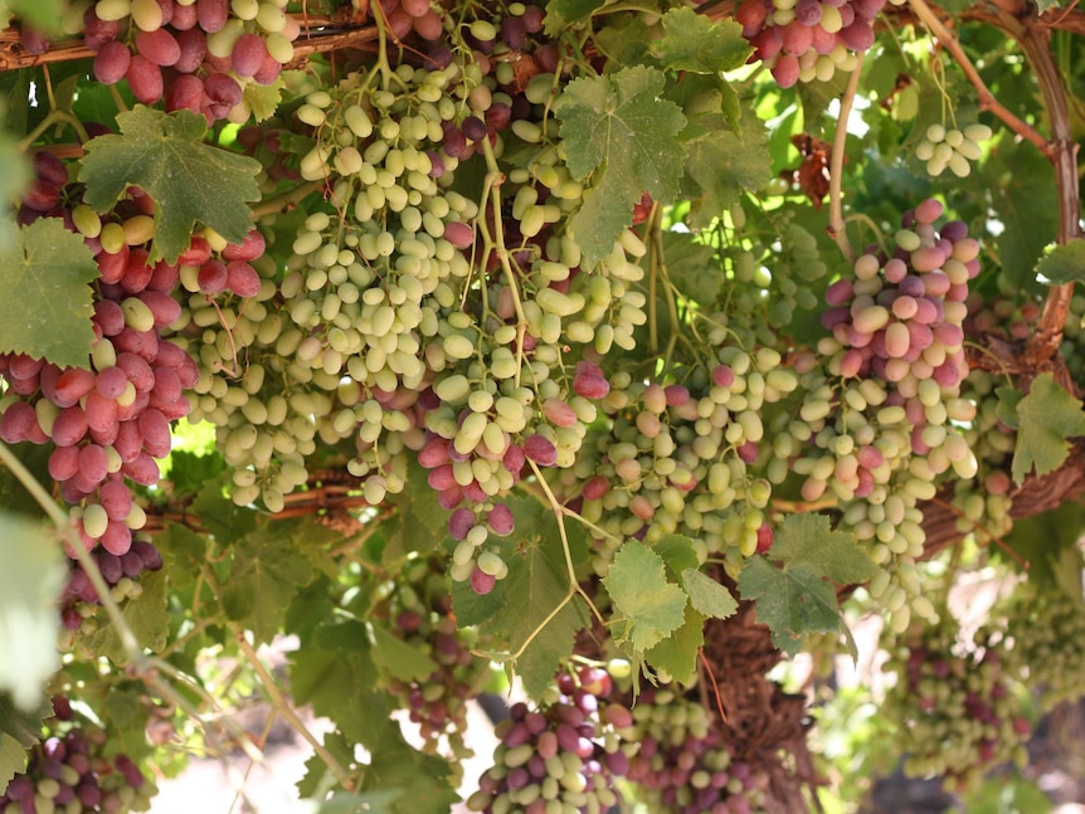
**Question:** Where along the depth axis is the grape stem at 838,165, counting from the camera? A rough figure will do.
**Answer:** The photo places the grape stem at 838,165 at a depth of 143 centimetres.

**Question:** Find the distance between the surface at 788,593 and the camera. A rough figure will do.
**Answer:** The distance from the camera to the surface at 788,593 is 138 centimetres.

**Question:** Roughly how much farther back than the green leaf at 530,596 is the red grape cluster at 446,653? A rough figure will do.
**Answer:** The depth gap between the green leaf at 530,596 and the farther red grape cluster at 446,653 is 43 centimetres.

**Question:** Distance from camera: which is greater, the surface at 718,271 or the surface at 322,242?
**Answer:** Checking the surface at 718,271 against the surface at 322,242, the farther from the camera turns out to be the surface at 718,271.

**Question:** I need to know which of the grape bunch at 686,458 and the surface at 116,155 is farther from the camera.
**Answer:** In this photo, of the grape bunch at 686,458 and the surface at 116,155, the more distant one is the grape bunch at 686,458.

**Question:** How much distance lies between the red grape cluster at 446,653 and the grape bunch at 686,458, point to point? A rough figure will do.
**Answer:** The vector from the red grape cluster at 446,653 to the grape bunch at 686,458 has a length of 51 centimetres.

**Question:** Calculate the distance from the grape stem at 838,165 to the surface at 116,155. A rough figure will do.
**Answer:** Taking depth into account, the grape stem at 838,165 and the surface at 116,155 are 57 centimetres apart.

